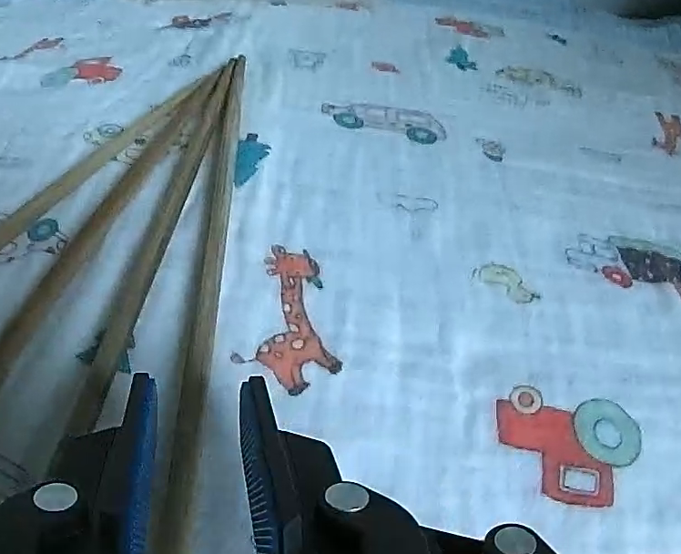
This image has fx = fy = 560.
Input: what is distance of point (325, 210) to the camera
Report lengths in millimeters.
Output: Point (325, 210) sits about 198 mm away.
Input: How far away from the viewer does point (61, 292) sit in millimeters?
Output: 159 mm from the camera.
Input: Let me know whether point (628, 101) is farther from the camera than 200 mm. Write 1 for yes and 0 for no.
Output: 1
Input: Tell me the distance from the viewpoint to point (619, 255). Report lengths in millimeters.
Output: 195 mm.
Input: How far into the scene is point (512, 321), counting from the camera in millimeters?
Output: Point (512, 321) sits about 170 mm away.
Input: Does point (362, 466) lie beyond 60 mm of the camera? Write 1 for yes and 0 for no.
Output: 1
Input: Camera distance of point (75, 118) in millimeters?
Output: The depth is 231 mm.
